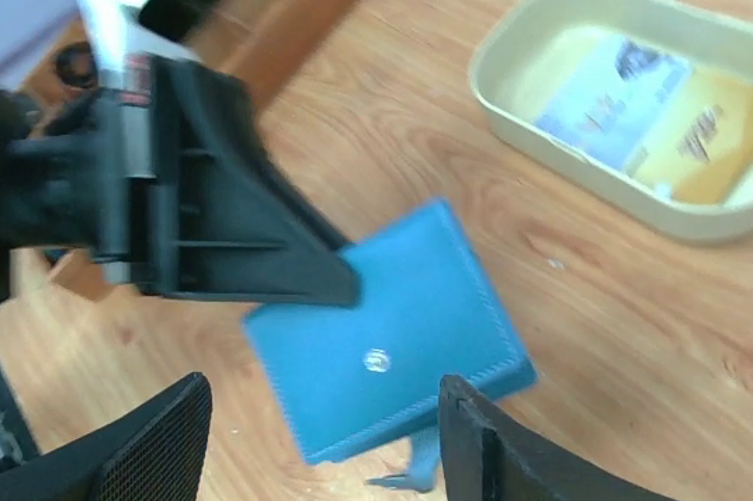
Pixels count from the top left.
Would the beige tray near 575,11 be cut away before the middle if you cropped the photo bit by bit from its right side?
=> yes
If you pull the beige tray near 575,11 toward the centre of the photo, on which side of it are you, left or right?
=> left
